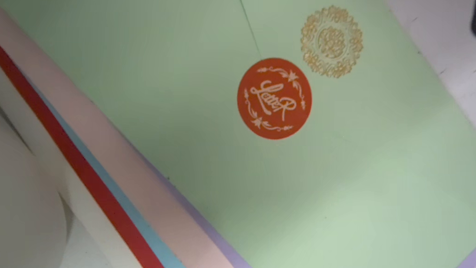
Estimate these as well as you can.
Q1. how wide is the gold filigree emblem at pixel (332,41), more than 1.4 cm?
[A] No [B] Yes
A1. [B]

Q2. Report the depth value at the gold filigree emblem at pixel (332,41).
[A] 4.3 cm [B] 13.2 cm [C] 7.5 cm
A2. [B]

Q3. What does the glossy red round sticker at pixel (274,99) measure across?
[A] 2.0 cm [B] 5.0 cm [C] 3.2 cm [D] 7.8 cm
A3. [C]

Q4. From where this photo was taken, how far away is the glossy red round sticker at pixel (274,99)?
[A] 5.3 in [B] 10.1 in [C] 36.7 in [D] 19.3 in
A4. [A]

